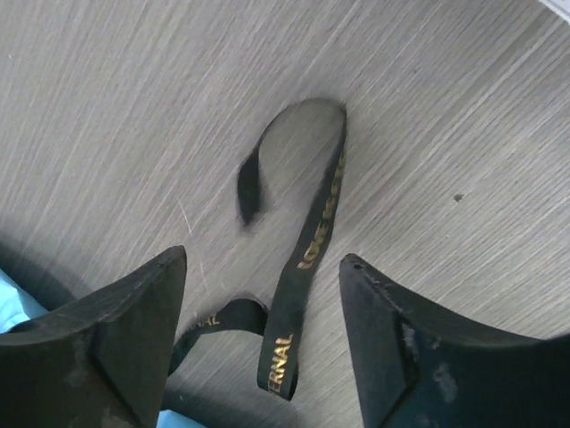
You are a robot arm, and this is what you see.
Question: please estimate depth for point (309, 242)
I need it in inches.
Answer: 10.4

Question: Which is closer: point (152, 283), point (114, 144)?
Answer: point (152, 283)

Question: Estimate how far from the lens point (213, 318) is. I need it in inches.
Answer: 12.1

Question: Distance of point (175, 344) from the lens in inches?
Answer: 12.8

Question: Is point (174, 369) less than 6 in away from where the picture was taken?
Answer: No.

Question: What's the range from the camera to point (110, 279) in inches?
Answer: 13.2

